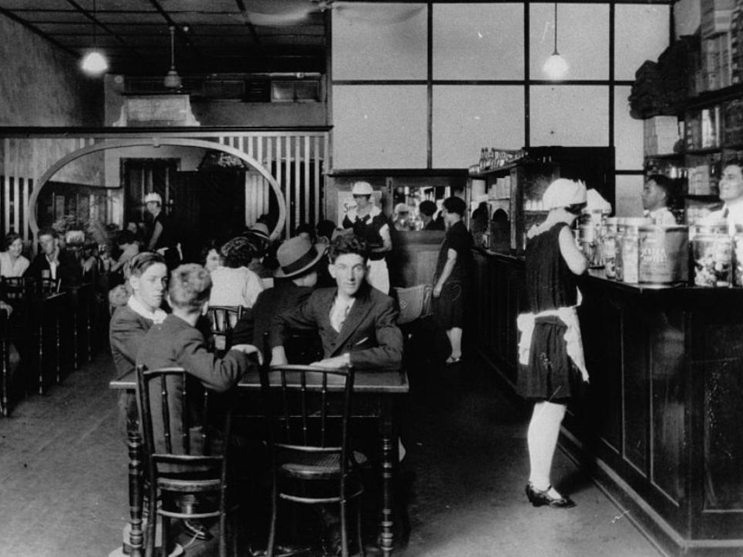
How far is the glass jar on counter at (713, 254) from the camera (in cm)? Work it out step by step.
Edge pixels: (711, 223), (710, 287)
Real size ~ 28.7 cm
Size in the image = sqrt((711 - 710)**2 + (287 - 223)**2) = 64 px
Focal length ~ 860 px
Depth = focal length * real size / size in the image = 860 * 28.7 / 64 = 385.7 cm
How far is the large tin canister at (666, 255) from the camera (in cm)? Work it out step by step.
Edge pixels: (663, 226), (663, 285)
Real size ~ 27.4 cm
Size in the image = 285 - 226 = 59 px
Depth = focal length * real size / size in the image = 860 * 27.4 / 59 = 399.4 cm
